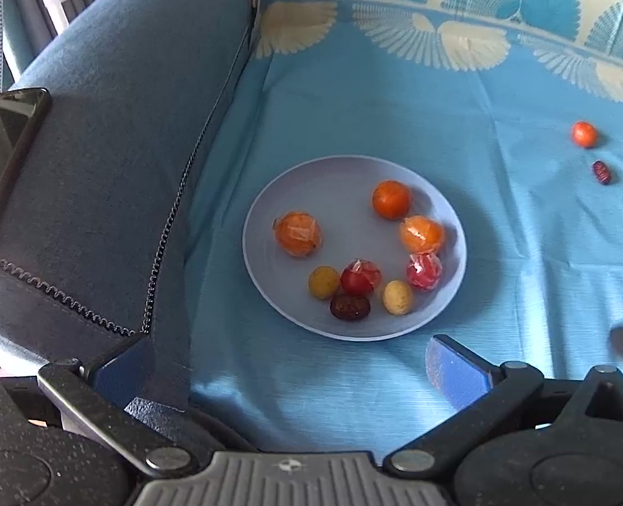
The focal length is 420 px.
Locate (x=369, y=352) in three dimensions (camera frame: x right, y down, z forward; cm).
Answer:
(4.5, 7.8, 31.7)

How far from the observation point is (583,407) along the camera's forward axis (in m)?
0.07

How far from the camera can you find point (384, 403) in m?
0.30

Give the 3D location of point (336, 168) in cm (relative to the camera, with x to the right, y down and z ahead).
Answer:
(2.5, -8.3, 40.6)

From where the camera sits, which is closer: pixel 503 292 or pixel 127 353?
pixel 127 353

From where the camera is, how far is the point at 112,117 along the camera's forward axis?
0.28 m

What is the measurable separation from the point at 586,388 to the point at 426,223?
28.4cm

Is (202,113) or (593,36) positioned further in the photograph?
(593,36)

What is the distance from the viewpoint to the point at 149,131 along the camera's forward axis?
315 millimetres

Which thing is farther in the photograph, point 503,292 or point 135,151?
point 503,292

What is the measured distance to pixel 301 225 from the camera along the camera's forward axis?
34.6cm

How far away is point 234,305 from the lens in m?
0.33

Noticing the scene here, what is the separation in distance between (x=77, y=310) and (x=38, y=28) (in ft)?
2.50

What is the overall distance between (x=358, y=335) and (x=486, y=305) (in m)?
0.12

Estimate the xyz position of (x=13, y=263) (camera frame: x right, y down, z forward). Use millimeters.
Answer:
(-174, 8, 198)

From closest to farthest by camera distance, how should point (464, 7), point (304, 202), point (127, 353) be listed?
point (127, 353)
point (304, 202)
point (464, 7)

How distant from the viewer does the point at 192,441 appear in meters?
0.25

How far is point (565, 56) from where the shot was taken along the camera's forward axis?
568 millimetres

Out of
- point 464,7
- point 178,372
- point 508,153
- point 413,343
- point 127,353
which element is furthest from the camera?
point 464,7

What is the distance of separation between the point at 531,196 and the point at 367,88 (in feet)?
0.82

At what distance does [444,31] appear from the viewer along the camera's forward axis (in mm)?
587

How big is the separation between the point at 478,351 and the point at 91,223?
31.0cm

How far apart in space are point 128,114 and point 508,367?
313 mm
